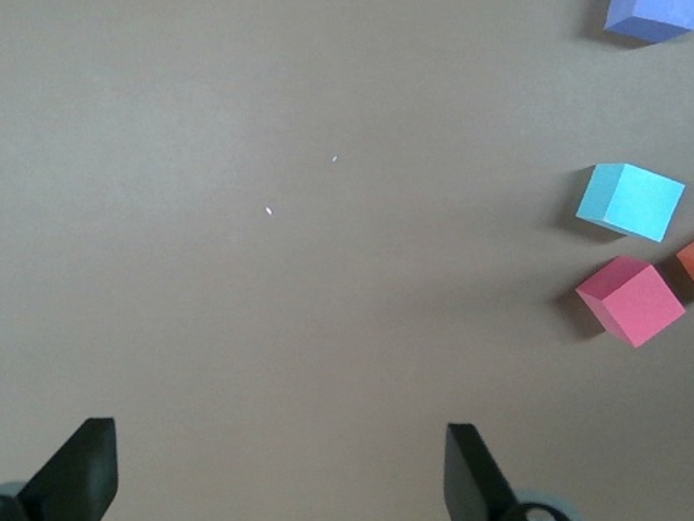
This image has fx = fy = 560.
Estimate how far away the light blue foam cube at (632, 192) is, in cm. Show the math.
Actual size ≈ 6.5 cm
Opposite edges: (618, 232), (642, 168)
Apparent size = √((642 - 618)² + (232 - 168)²) = 68 px
Depth = focal length · actual size / apparent size = 560 · 6.5 / 68 = 53.5 cm
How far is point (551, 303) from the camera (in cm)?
60.7
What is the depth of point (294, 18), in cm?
58.2
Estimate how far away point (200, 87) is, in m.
0.593
